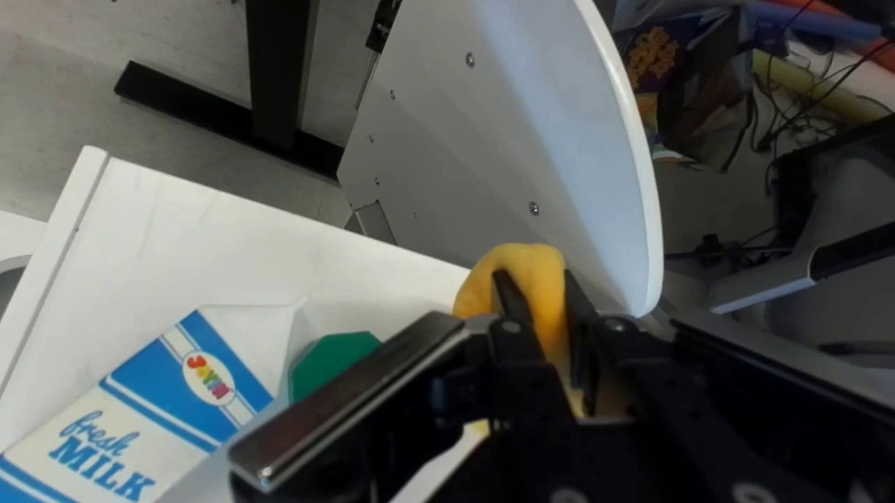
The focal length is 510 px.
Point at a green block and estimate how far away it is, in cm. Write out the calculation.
Pixel: (337, 350)
Endpoints: (288, 384), (364, 332)
Size in pixels = sqrt((364 - 288)^2 + (384 - 332)^2) = 92 px
Physical size ≈ 3.2 cm
Distance from the camera = focal length * physical size / size in pixels = 510 * 3.2 / 92 = 17.7 cm
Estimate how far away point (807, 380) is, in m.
0.106
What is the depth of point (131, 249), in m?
0.204
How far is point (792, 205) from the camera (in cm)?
147.6
